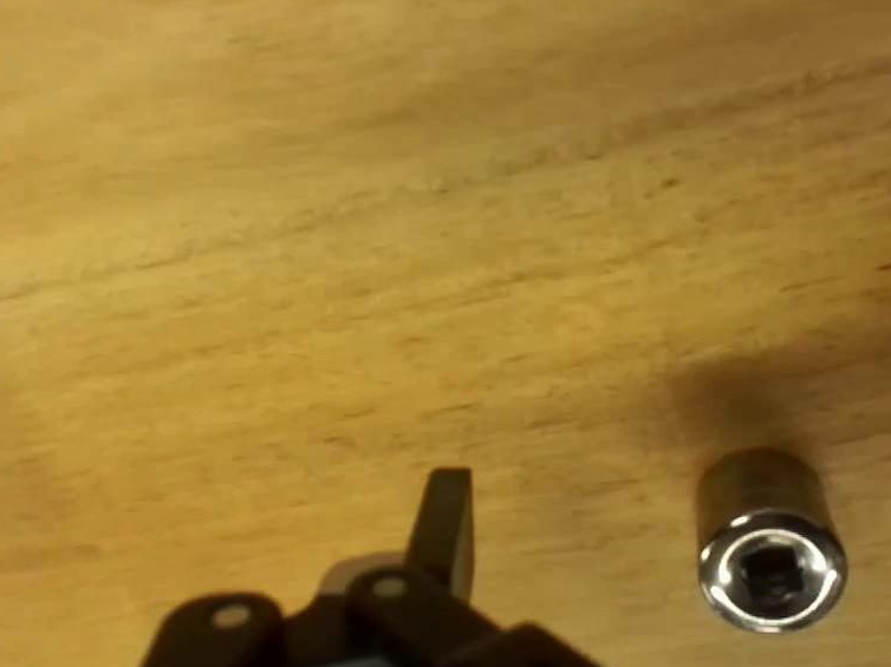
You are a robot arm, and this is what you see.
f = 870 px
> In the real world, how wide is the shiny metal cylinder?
25 millimetres
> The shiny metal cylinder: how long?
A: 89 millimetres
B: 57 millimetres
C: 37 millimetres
C
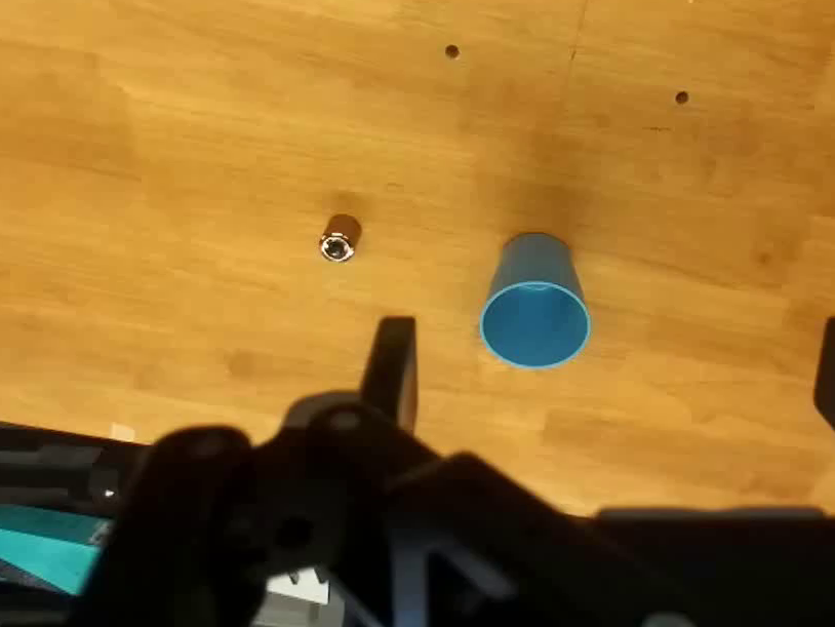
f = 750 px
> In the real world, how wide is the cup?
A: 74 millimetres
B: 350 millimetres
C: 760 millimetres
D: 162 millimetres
A
